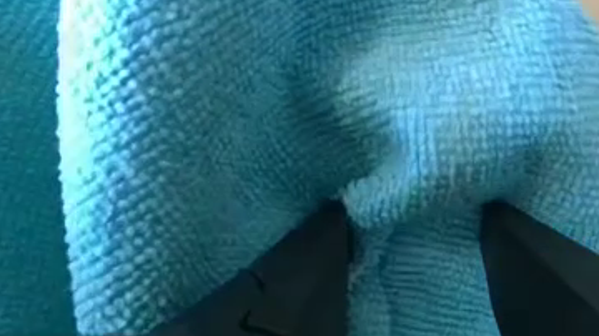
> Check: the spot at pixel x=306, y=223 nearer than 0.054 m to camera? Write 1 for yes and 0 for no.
0
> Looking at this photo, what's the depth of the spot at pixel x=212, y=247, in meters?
Approximately 0.096 m
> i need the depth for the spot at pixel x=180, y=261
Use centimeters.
Approximately 9.2 cm
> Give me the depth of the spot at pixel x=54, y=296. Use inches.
Approximately 4.2 in
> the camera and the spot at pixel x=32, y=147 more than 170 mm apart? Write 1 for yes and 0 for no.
0
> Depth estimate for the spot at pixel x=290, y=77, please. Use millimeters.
Approximately 97 mm
